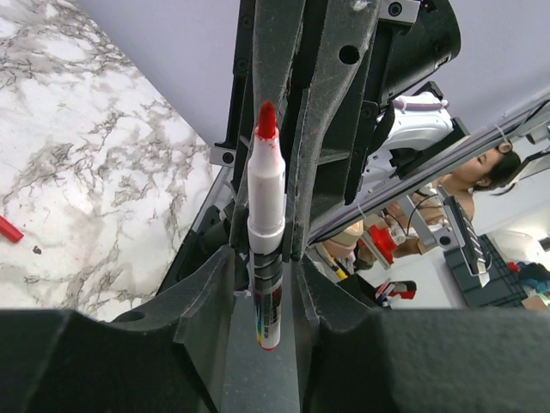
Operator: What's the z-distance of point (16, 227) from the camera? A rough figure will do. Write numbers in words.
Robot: Thirty-four centimetres.
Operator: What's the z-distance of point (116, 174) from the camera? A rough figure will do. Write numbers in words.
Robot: Forty-nine centimetres.
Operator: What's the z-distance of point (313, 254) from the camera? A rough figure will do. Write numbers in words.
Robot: Ninety-two centimetres.
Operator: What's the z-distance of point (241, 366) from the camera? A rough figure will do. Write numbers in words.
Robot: Fifty centimetres.
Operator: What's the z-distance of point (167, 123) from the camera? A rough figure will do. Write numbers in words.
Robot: Sixty-seven centimetres.
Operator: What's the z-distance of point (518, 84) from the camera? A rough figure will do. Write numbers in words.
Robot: Sixty-six centimetres.
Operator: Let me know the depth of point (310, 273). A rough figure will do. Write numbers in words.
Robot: Eleven centimetres.
